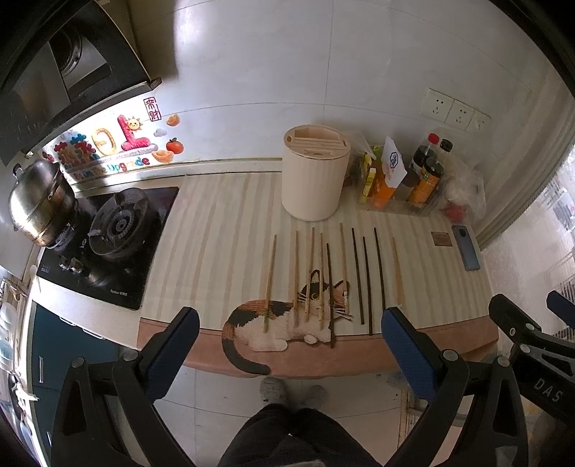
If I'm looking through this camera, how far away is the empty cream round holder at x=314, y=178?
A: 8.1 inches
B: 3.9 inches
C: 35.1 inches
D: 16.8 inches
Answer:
D
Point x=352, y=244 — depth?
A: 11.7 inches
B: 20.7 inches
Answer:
B
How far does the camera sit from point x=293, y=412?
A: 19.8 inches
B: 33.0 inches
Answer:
B
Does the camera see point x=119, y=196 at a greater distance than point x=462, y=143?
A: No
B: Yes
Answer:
B
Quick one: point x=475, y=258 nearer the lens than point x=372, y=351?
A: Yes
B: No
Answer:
B
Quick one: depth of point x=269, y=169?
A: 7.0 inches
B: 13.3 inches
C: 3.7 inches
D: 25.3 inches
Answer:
D
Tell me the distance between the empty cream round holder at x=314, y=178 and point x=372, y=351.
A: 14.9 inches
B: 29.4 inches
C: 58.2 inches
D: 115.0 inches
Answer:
A
